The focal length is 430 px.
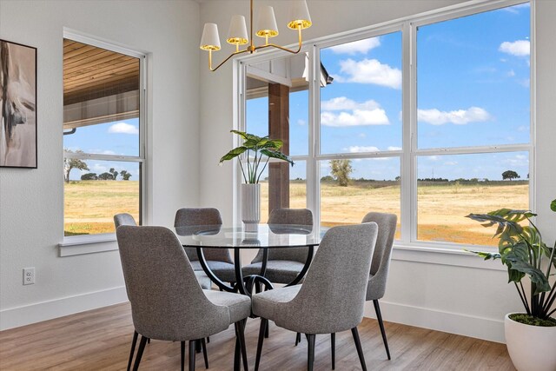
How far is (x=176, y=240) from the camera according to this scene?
73.4 inches

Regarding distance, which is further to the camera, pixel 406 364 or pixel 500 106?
pixel 500 106

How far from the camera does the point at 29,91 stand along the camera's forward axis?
11.0 feet

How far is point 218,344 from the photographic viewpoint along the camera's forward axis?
294cm

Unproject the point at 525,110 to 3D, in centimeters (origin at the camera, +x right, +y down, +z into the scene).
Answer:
(172, -52, 301)

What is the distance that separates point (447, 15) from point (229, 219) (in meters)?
2.72

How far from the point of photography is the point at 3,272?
10.6 ft

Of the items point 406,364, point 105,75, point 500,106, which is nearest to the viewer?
point 406,364

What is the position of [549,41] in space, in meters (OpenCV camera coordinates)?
(1.77, -0.94, 2.81)

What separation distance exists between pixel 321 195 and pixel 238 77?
5.22 ft

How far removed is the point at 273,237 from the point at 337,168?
1.53 m

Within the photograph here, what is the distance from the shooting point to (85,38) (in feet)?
12.5

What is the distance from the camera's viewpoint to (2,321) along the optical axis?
318 centimetres

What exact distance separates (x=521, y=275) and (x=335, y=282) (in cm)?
120

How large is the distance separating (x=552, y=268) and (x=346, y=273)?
1.60 m

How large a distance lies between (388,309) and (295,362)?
1.14 metres

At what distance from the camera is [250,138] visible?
313 centimetres

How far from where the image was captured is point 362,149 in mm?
3742

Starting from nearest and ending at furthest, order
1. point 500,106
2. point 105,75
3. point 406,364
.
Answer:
point 406,364 < point 500,106 < point 105,75

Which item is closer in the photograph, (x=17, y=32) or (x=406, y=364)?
(x=406, y=364)

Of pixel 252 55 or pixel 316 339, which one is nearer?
pixel 316 339

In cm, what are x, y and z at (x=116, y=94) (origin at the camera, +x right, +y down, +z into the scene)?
(-153, -87, 410)

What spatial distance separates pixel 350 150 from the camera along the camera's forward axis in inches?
150
